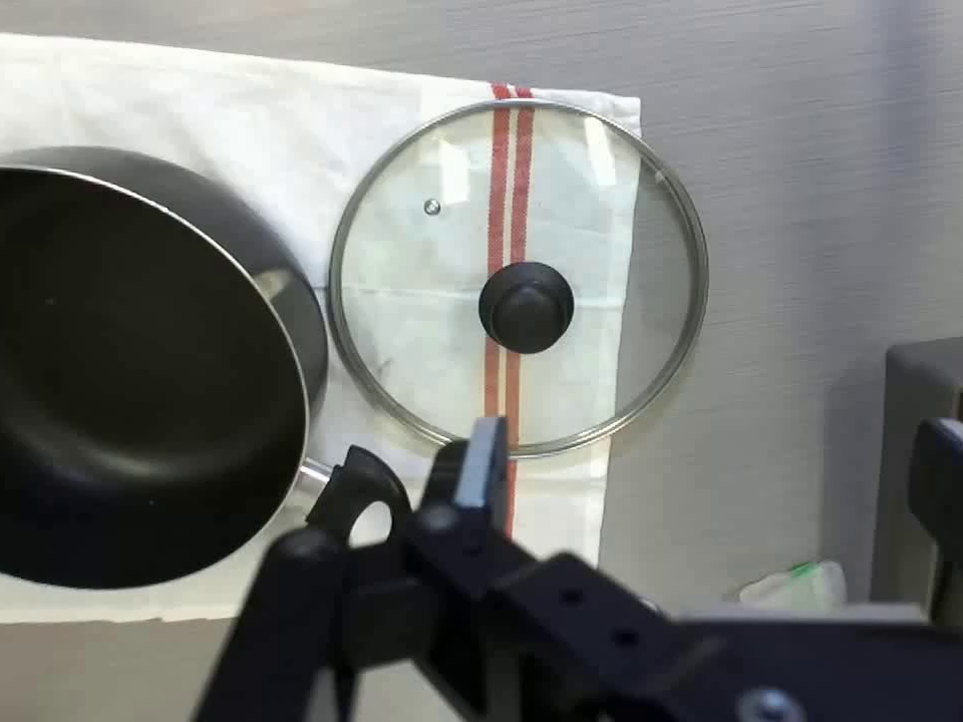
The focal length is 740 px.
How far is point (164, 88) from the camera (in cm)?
42.2
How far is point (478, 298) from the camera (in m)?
0.487
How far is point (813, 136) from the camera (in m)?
0.466
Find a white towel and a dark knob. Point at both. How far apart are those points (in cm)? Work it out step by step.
White towel: at (279, 126), depth: about 43.6 cm
Dark knob: at (524, 302), depth: about 43.4 cm
Offset in the image plane: about 17.8 cm
Depth offset = 43.6 - 43.4 = 0.2 cm
Straight-line distance = sqrt(offset in the image plane^2 + depth offset^2) = sqrt(17.8^2 + 0.2^2) = 17.8 cm
